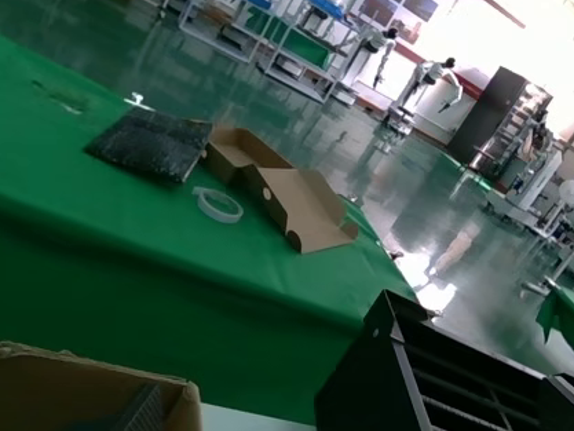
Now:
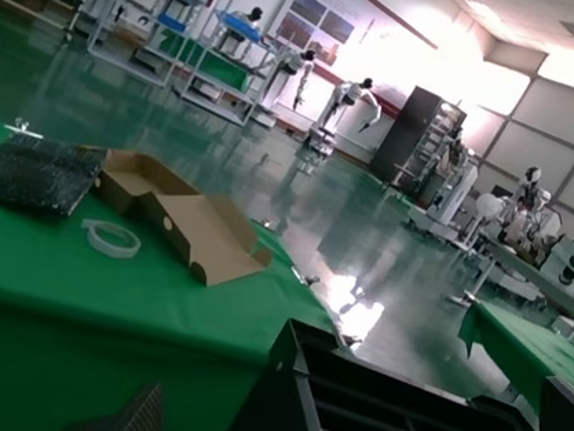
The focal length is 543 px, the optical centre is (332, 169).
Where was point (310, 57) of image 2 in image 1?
[392, 35]
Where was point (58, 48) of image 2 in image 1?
[152, 25]
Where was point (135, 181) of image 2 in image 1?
[235, 153]
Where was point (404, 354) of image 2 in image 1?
[476, 336]
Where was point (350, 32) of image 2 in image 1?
[433, 10]
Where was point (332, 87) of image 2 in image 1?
[413, 66]
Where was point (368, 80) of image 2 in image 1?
[450, 60]
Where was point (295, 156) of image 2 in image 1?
[373, 134]
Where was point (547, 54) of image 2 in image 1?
out of view
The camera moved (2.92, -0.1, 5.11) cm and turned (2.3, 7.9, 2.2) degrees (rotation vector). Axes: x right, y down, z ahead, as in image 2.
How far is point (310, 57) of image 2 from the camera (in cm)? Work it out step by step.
Same point in image 1: (392, 35)
Lens distortion: small
Corrected for the turn = (392, 35) rotated by (-2.3, -7.9, -2.2) degrees = (312, 58)
Parallax in x = 312 - 310 = 2 px, too small to triangulate
Depth: about 822.3 cm
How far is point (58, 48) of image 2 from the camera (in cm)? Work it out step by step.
Same point in image 1: (152, 25)
Lens distortion: small
Corrected for the turn = (152, 25) rotated by (-2.3, -7.9, -2.2) degrees = (61, 49)
Parallax in x = 61 - 58 = 3 px, too small to triangulate
Depth: about 566.0 cm
